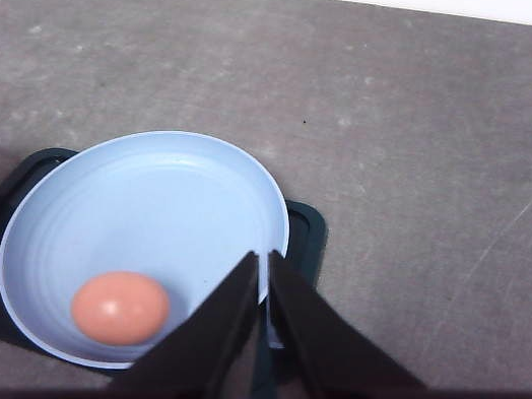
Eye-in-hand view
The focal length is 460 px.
Determine the physical width of the egg.

The estimated width of the egg is 5.9 cm.

